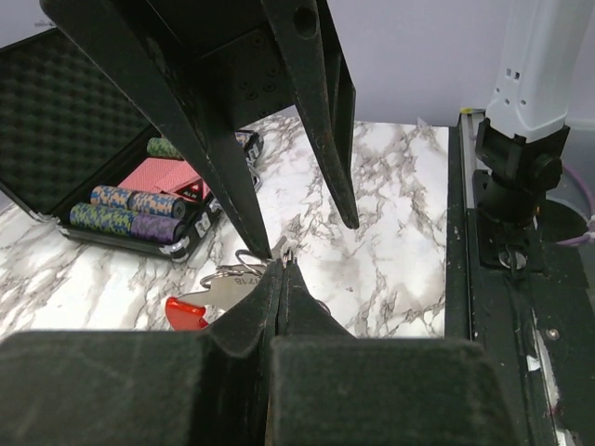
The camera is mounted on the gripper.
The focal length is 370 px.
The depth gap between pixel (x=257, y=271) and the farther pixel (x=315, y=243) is 33.6 centimeters.
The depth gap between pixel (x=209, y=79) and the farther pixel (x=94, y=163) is 42.8 centimeters.
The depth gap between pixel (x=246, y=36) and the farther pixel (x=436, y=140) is 50.4 centimeters.
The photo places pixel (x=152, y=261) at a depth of 49.2 centimeters.
